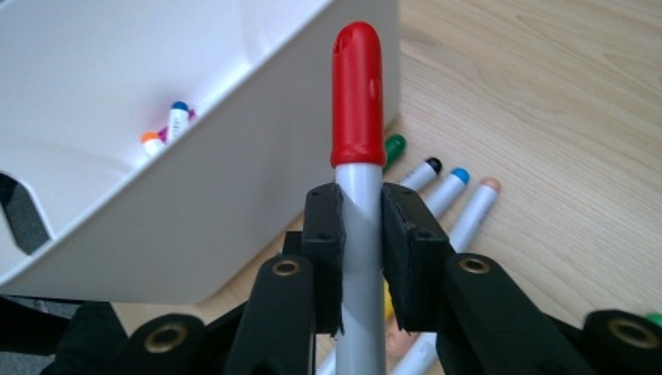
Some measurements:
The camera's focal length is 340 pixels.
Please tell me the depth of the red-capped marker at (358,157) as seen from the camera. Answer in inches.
Approximately 3.6 inches.

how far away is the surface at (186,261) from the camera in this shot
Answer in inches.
Approximately 7.6 inches.

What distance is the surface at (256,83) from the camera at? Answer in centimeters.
Approximately 14.1 centimeters.

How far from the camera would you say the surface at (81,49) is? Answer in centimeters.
Approximately 24.2 centimeters.

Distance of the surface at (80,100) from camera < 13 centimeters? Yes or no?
No.

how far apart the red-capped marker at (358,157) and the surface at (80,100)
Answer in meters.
Approximately 0.267 meters.

